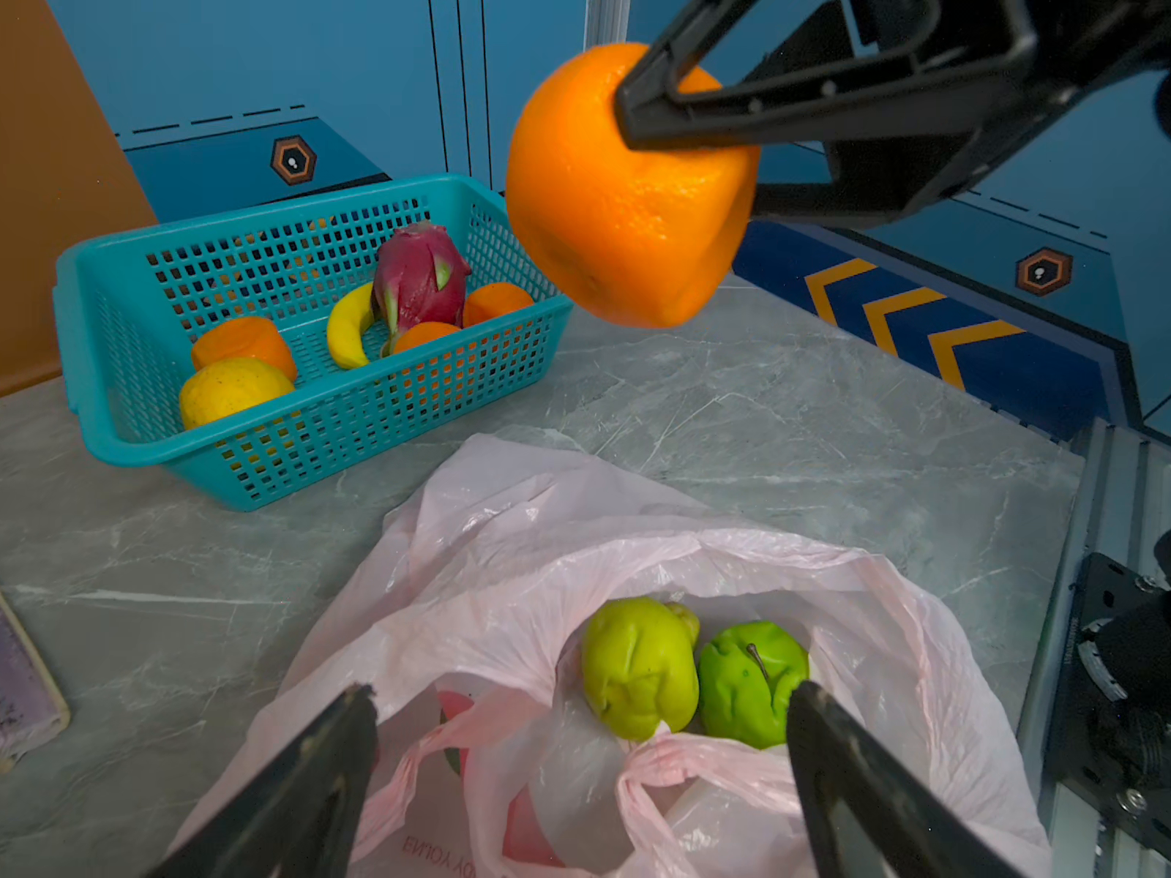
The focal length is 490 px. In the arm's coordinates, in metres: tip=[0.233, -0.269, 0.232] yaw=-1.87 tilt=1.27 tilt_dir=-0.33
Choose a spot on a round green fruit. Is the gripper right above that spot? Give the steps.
Round green fruit: pixel (749, 685)
Going straight down, the gripper lands at: (536, 874)
Gap right in the picture ≈ 0.102 m
Gap up in the picture ≈ 0.063 m
Picture right, in the arm's axes = (cos(yaw), sin(yaw)) = (cos(-1.87), sin(-1.87)) = (-0.295, -0.956)
Picture up, in the arm's axes = (-sin(yaw), cos(yaw)) = (0.956, -0.295)
Move = gap right × picture right + gap up × picture up = 0.102 × (-0.295, -0.956) + 0.063 × (0.956, -0.295) = (0.030, -0.116) m
Goal = tip + move = (0.233, -0.269) + (0.030, -0.116) = (0.263, -0.385) m
Distance to move = √(0.030² + (-0.116)²) = 0.120 m
Lined up (within 0.02 m)? 0.120 ≥ 0.02, so no
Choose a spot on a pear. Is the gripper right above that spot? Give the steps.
Pear: pixel (640, 668)
Going straight down, the gripper lands at: (536, 874)
Gap right in the picture ≈ 0.047 m
Gap up in the picture ≈ 0.071 m
Picture right, in the arm's axes = (cos(yaw), sin(yaw)) = (cos(-1.87), sin(-1.87)) = (-0.295, -0.956)
Picture up, in the arm's axes = (-sin(yaw), cos(yaw)) = (0.956, -0.295)
Move = gap right × picture right + gap up × picture up = 0.047 × (-0.295, -0.956) + 0.071 × (0.956, -0.295) = (0.054, -0.066) m
Goal = tip + move = (0.233, -0.269) + (0.054, -0.066) = (0.287, -0.335) m
Distance to move = √(0.054² + (-0.066)²) = 0.085 m
Lined up (within 0.02 m)? 0.085 ≥ 0.02, so no
